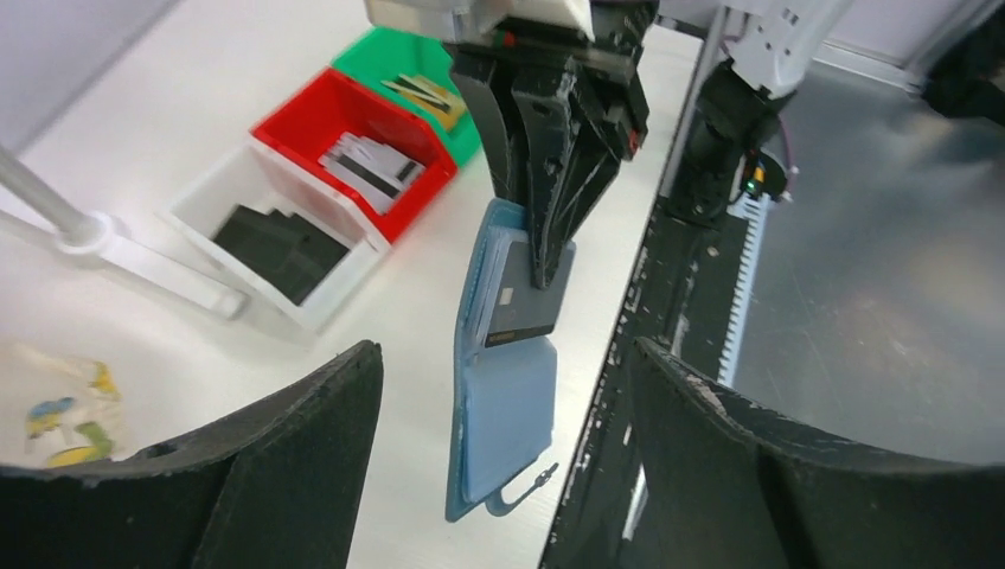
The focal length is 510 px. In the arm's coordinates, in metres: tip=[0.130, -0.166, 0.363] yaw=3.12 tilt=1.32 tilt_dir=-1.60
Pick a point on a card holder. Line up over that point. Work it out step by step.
Card holder: at (504, 373)
Going straight down, the gripper lands at: (494, 424)
Error right in the picture ≈ 0.004 m
Error up in the picture ≈ 0.025 m
Picture right, in the arm's axes = (cos(yaw), sin(yaw)) = (cos(3.12), sin(3.12)) = (-1.000, 0.022)
Picture up, in the arm's axes = (-sin(yaw), cos(yaw)) = (-0.022, -1.000)
Move = error right · picture right + error up · picture up = 0.004 · (-1.000, 0.022) + 0.025 · (-0.022, -1.000) = (-0.005, -0.025) m
Goal = tip + move = (0.130, -0.166) + (-0.005, -0.025) = (0.125, -0.191) m
Distance to move = √((-0.005)² + (-0.025)²) = 0.025 m
Lined up to begin with (within 0.02 m)? 0.025 ≥ 0.02, so no
